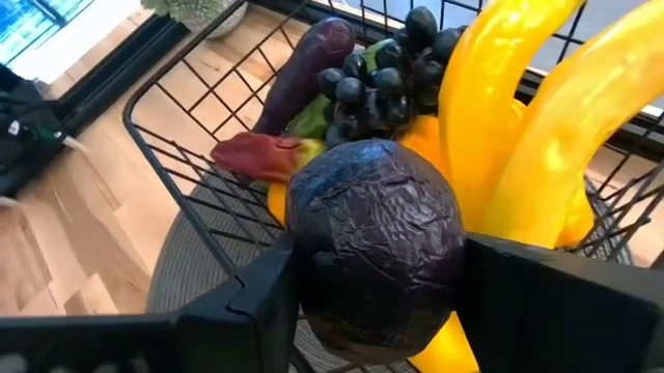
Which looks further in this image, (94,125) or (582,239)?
(94,125)

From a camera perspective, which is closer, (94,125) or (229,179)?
(229,179)

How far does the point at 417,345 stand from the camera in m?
0.089

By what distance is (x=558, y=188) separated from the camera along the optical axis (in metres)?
0.134

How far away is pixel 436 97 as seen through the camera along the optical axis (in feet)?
0.697

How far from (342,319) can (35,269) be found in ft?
1.448

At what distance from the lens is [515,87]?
0.160m

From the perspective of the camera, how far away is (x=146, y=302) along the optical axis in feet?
0.998

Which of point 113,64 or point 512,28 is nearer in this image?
point 512,28

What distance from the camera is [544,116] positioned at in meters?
0.135

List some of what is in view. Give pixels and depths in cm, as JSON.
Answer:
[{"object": "plum", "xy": [376, 247], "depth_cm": 8.1}]

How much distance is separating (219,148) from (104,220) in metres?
0.207

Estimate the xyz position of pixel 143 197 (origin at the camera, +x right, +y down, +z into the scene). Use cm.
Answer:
(-21.4, 1.1, 36.8)

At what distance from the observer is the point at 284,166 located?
0.223 metres

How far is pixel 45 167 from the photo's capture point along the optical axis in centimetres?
45.0

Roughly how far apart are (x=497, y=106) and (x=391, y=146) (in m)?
0.092

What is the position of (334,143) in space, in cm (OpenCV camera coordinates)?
(-0.2, -2.8, 21.7)

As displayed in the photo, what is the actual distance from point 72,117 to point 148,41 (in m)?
0.150
